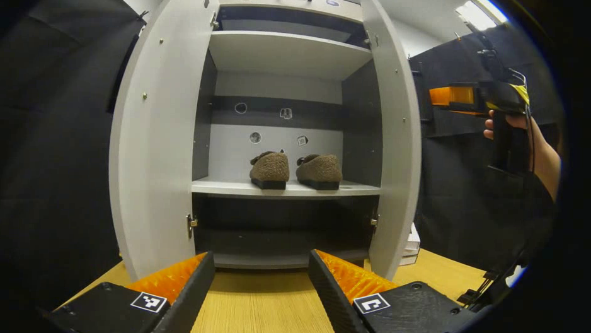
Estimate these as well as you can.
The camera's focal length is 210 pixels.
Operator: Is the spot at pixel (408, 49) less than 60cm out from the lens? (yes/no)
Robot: no
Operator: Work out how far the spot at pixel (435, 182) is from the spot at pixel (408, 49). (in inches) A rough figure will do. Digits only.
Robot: 47
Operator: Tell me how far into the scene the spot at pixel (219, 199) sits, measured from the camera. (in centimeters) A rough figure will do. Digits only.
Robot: 64
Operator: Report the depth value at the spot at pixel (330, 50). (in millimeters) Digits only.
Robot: 497
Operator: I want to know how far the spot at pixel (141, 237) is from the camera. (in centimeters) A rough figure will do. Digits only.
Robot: 17
